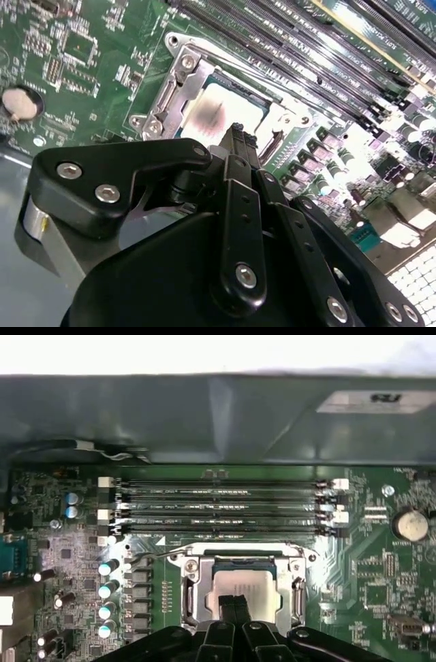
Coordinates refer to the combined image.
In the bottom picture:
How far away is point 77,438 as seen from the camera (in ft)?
0.433

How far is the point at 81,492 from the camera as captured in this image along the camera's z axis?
0.185m

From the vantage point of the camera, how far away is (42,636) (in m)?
0.177

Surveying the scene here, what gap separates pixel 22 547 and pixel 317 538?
201 mm

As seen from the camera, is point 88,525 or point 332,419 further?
point 88,525

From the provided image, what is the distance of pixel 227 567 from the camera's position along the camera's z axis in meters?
0.178

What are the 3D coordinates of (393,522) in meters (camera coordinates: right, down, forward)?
(0.120, 0.015, 0.182)

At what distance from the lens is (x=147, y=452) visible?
0.167m

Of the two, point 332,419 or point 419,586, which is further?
point 419,586

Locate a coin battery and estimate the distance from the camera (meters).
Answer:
(410, 524), 0.178 meters

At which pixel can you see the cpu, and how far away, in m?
[245,582], 0.176 m

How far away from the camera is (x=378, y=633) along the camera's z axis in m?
0.184

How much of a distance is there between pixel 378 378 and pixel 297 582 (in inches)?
5.65

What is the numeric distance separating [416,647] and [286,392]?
0.201m

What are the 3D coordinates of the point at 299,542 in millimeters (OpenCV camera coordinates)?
(56, 27, 183)

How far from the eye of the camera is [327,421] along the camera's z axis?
9.4 cm

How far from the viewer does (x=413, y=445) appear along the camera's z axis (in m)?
0.128

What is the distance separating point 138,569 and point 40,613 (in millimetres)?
76
